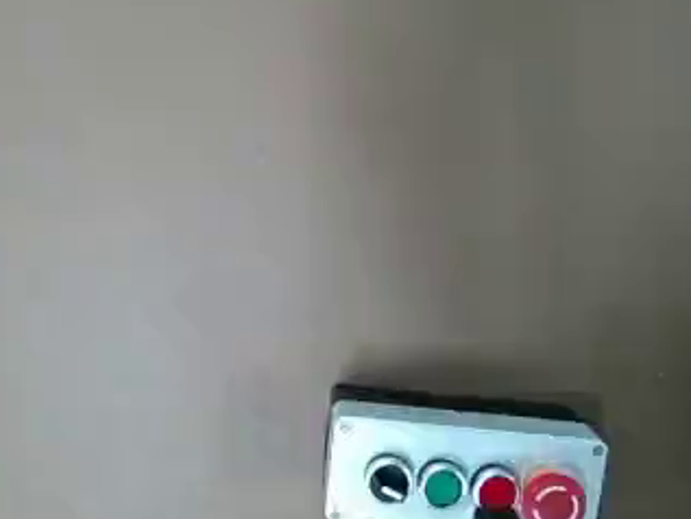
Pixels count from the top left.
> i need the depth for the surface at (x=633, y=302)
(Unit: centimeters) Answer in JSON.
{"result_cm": 60}
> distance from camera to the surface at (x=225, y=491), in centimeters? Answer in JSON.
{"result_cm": 60}
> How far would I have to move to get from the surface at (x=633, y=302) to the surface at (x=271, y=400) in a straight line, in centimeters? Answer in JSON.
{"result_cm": 26}
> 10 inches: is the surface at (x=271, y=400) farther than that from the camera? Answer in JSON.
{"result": true}
